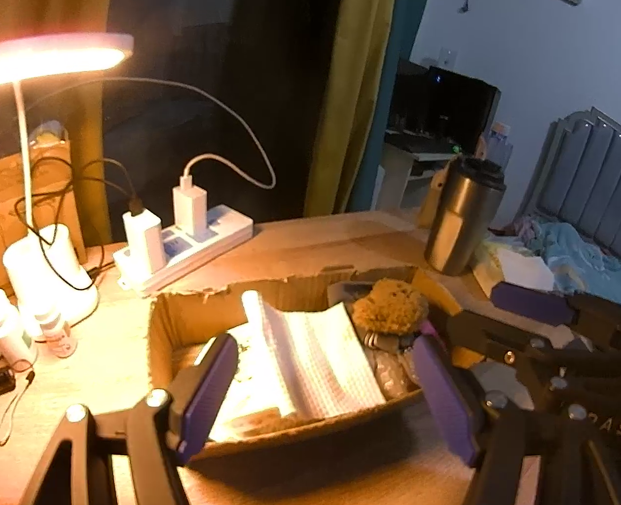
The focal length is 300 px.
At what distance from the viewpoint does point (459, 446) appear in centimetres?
6.6

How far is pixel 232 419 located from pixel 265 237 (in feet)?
0.991

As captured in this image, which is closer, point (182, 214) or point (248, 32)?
point (182, 214)

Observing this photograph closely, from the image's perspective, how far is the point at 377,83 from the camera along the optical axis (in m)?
0.857

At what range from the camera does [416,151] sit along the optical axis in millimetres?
1127

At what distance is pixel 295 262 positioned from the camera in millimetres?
401

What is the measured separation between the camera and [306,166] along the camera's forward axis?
1003mm

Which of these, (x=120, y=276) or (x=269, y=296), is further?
(x=120, y=276)

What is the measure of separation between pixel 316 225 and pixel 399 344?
0.949 ft

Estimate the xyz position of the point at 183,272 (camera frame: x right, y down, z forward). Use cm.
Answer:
(-15.2, 2.3, 33.8)

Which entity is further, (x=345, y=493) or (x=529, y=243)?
(x=529, y=243)

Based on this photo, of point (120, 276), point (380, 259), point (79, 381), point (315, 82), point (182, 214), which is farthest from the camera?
point (315, 82)

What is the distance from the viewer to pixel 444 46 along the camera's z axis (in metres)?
1.521

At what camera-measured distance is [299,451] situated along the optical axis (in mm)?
197

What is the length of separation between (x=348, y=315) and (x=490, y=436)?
0.201m

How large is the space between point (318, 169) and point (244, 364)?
0.802 metres

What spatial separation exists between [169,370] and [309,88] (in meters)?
0.909

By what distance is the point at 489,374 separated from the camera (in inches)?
10.80

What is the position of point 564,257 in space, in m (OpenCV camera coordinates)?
(1.202, 0.014, 1.066)

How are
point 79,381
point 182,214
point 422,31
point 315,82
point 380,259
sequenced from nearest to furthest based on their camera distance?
point 79,381, point 182,214, point 380,259, point 315,82, point 422,31

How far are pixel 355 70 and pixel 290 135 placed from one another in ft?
0.983

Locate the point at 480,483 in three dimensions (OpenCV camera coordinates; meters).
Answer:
(0.037, 0.051, 0.044)

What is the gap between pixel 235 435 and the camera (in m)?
0.165
